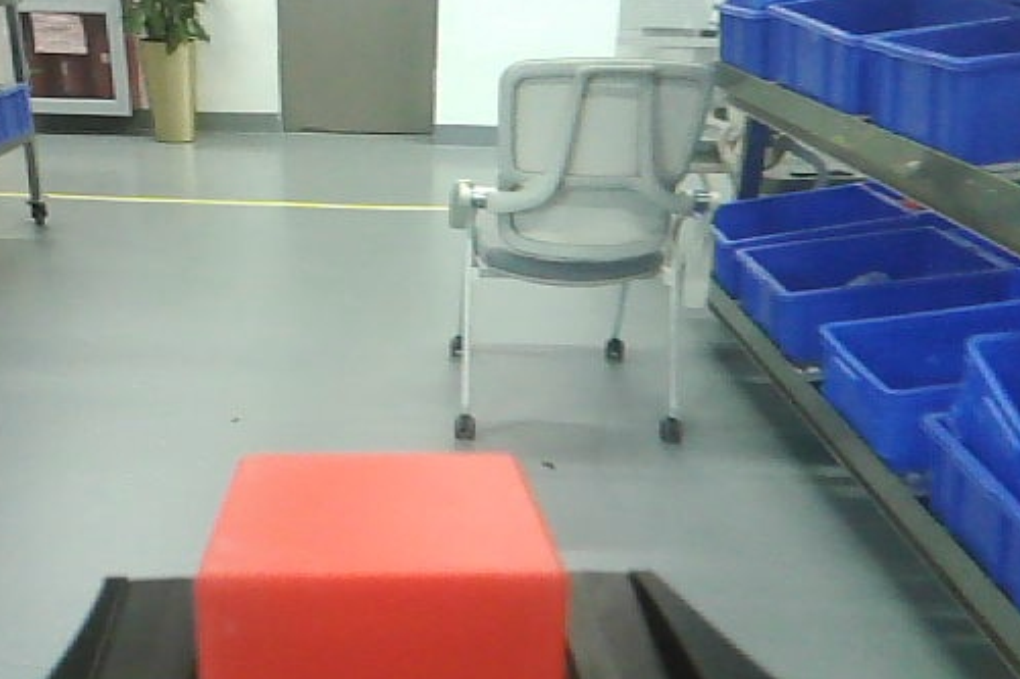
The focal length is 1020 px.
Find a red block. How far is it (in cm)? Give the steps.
Position in the image: (384, 592)
Edge pixels: (200, 669), (564, 669)
Apparent size = 564 − 200 = 364 px
True size ≈ 3.2 cm
Depth = focal length × true size ÷ apparent size = 1020 × 3.2 ÷ 364 = 9.0 cm
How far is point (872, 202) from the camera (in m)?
2.564
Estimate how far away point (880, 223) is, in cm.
241.5
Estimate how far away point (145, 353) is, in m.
2.716
